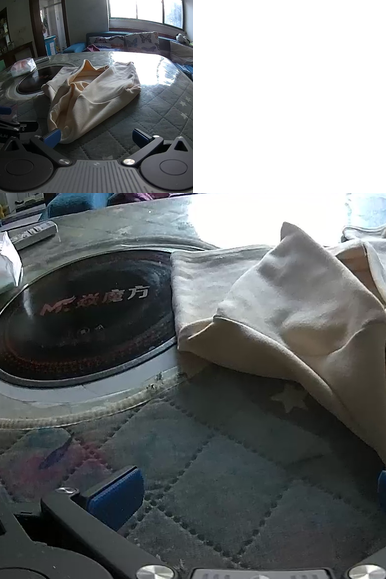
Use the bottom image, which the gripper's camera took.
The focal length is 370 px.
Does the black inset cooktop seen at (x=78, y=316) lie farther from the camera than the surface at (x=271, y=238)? No
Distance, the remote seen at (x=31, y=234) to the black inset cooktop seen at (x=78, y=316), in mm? 275
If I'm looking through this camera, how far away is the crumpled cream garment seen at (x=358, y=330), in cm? 18.5
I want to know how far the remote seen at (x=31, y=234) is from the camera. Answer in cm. 49.3
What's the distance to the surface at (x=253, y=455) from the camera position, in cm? 19.5
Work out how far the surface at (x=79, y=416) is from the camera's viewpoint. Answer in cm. 23.3
